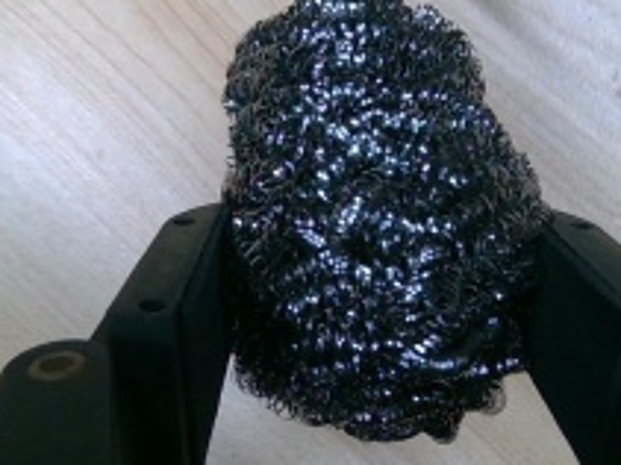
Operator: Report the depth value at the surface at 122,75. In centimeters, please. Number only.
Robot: 18.0
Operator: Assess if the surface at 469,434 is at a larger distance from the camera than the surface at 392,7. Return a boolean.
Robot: True
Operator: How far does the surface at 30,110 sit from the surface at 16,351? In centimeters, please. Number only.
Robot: 7.0
